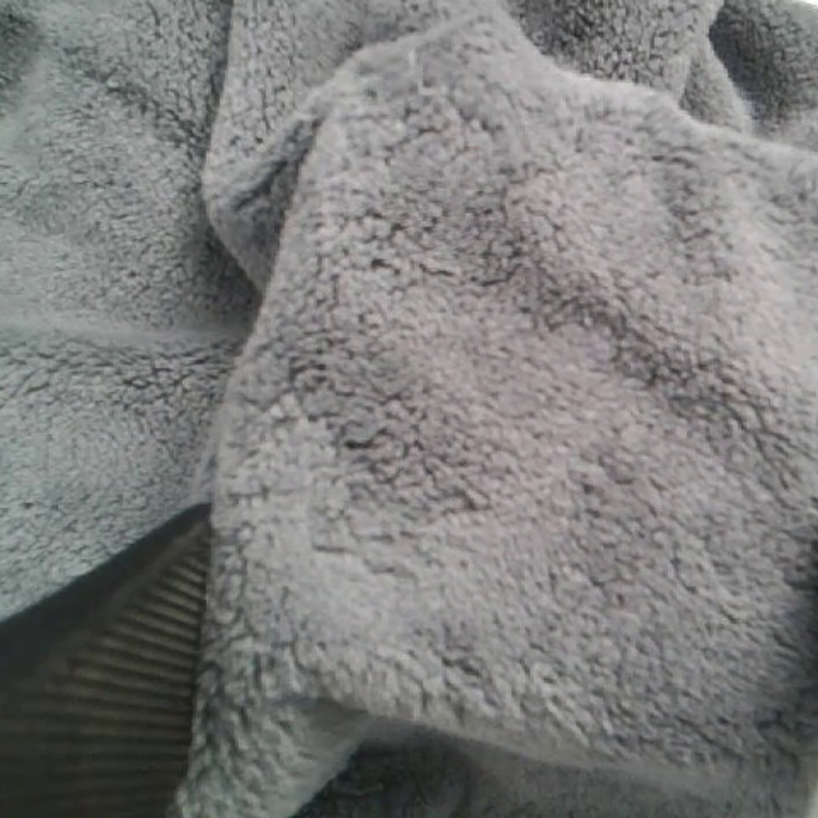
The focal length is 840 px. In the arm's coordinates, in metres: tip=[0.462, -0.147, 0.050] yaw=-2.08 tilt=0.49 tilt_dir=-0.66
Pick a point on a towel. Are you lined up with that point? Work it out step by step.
Towel: at (520, 314)
Where the gripper would land: (538, 594)
Error right in the picture ≈ -0.004 m
Error up in the picture ≈ 0.039 m
Picture right, in the arm's axes = (cos(yaw), sin(yaw)) = (cos(-2.08), sin(-2.08)) = (-0.487, -0.873)
Picture up, in the arm's axes = (-sin(yaw), cos(yaw)) = (0.873, -0.487)
Move = error right × picture right + error up × picture up = -0.004 × (-0.487, -0.873) + 0.039 × (0.873, -0.487) = (0.036, -0.016) m
Target = tip + move = (0.462, -0.147) + (0.036, -0.016) = (0.498, -0.163) m
Length of the move = √(0.036² + (-0.016)²) = 0.039 m
Lined up (within 0.02 m)? 0.039 ≥ 0.02, so no
